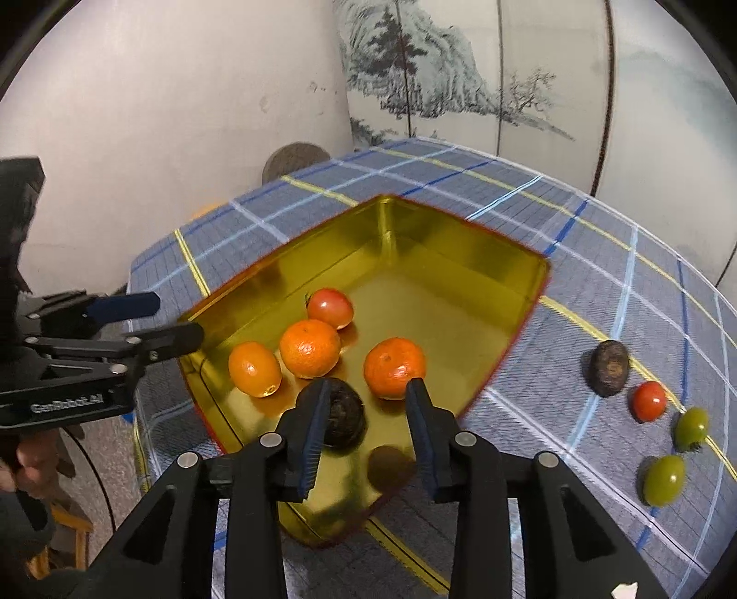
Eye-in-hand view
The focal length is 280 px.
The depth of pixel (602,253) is 25.5 centimeters.
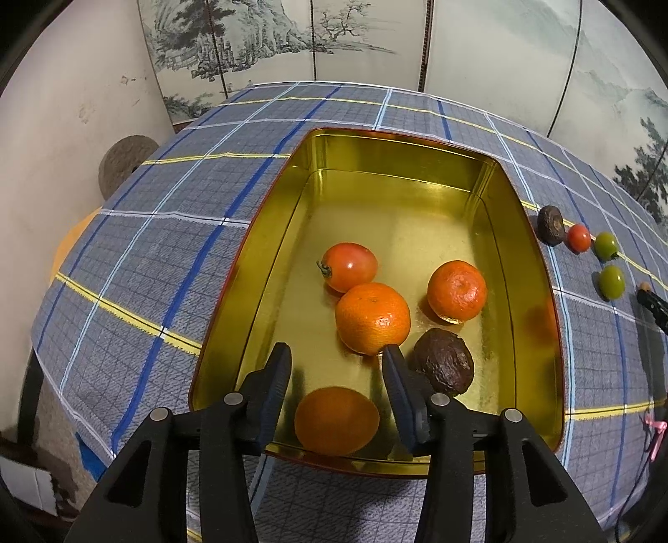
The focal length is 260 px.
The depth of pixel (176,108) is 106.7 centimeters.
